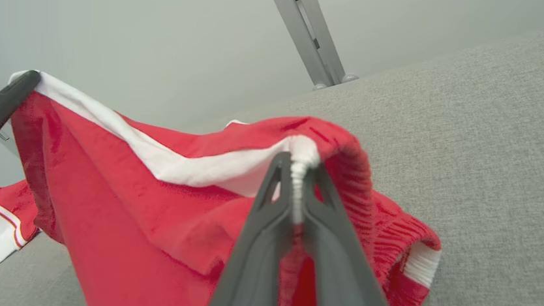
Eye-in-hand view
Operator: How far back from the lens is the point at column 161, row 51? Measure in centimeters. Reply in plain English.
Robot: About 77.5 centimetres from the camera.
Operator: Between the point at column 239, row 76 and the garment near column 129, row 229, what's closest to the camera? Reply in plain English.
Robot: Pretty sure it's the garment near column 129, row 229.
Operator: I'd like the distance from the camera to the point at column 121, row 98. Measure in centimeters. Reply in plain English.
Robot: 91.1 centimetres, roughly.
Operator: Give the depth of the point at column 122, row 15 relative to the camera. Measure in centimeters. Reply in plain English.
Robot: Approximately 74.0 centimetres.
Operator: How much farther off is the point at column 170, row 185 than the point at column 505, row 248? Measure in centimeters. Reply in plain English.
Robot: Just about 4.0 centimetres.
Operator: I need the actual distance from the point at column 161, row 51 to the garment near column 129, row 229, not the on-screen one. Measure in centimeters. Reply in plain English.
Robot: Around 66.2 centimetres.
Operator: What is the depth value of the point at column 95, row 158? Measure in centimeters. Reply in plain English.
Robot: Around 22.9 centimetres.
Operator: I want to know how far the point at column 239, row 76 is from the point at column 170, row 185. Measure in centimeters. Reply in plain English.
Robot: About 59.6 centimetres.
